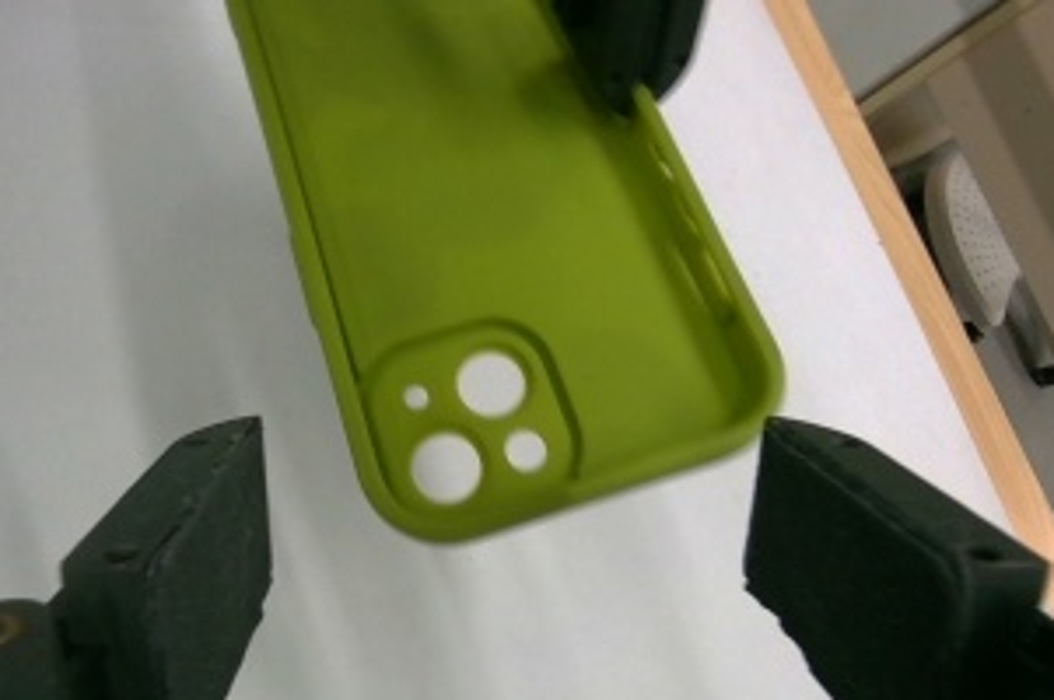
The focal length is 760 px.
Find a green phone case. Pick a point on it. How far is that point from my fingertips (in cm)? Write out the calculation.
Where the fingertips would meet: pixel (507, 463), depth ≈ 11.2 cm
Green phone case: pixel (512, 253), depth ≈ 15.0 cm
Ahead = object depth - fingertip depth = 15.0 - 11.2 = 3.8 cm
Right of the fingertips ≈ 0.4 cm
Down from the fingertips ≈ -3.9 cm
Total distance = √(ahead² + right² + down²) = √(3.8² + 0.4² + (-3.9)²) = 5.5 cm
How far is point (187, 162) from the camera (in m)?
0.217
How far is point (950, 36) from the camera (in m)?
1.209
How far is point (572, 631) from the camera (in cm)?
23.2
